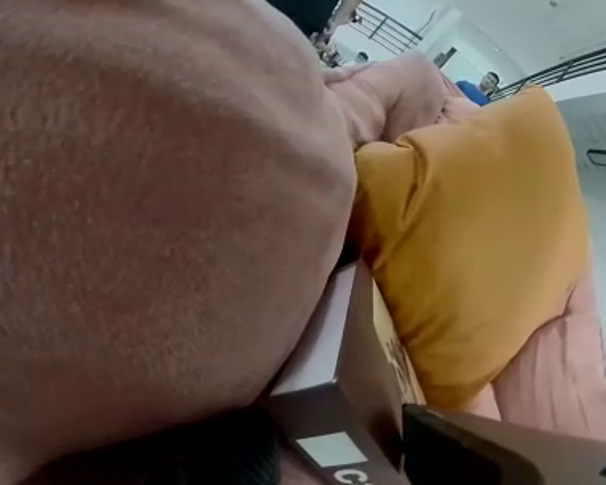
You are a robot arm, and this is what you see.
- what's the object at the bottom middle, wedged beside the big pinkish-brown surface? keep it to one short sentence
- it's a dark cardboard-style box with white printing on it.
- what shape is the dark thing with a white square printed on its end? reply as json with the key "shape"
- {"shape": "rectangular box"}
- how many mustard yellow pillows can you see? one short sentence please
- there is one mustard yellow pillow.
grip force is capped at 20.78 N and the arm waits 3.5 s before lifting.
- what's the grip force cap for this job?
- 20.78 N
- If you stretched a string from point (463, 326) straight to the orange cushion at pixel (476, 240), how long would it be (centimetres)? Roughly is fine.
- 9 cm
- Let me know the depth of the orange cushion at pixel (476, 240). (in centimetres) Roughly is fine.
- 19 cm
